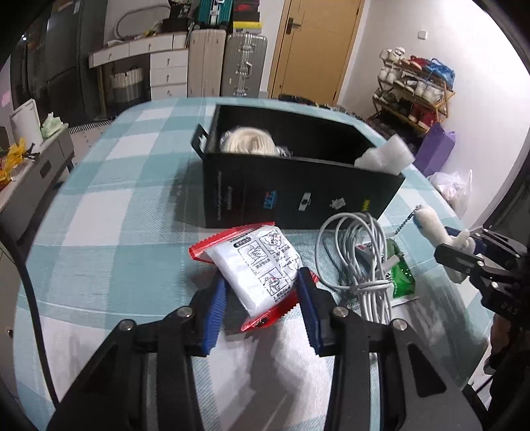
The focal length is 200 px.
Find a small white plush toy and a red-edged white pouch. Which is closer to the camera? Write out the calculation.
Small white plush toy: pixel (426, 216), depth ≈ 14.6 cm
Red-edged white pouch: pixel (256, 259), depth ≈ 11.6 cm
Compare the depths: 11.6 < 14.6
Answer: red-edged white pouch
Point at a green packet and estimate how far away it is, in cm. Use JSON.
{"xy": [400, 274], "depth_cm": 15.5}
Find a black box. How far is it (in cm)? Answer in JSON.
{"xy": [297, 190], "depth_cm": 15.2}
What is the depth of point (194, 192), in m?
0.201
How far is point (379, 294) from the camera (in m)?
0.130
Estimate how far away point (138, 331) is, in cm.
6.4
